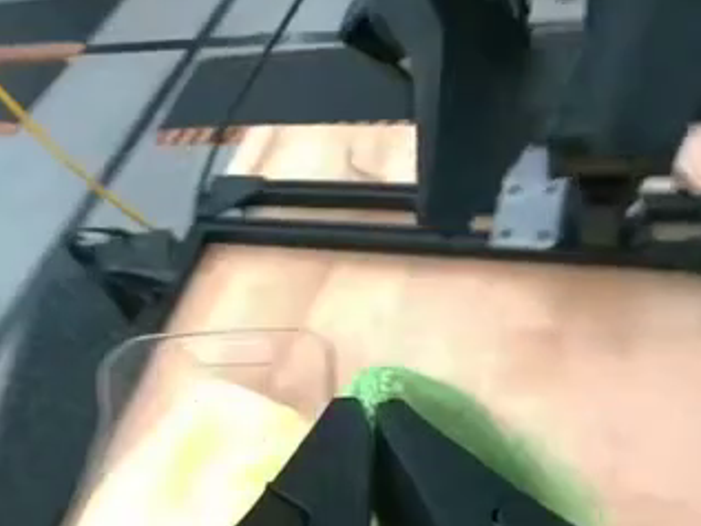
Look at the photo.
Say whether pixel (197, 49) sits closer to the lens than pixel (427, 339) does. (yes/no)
No
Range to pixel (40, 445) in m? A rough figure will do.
Roughly 0.95 m
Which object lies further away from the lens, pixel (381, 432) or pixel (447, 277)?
Pixel (447, 277)
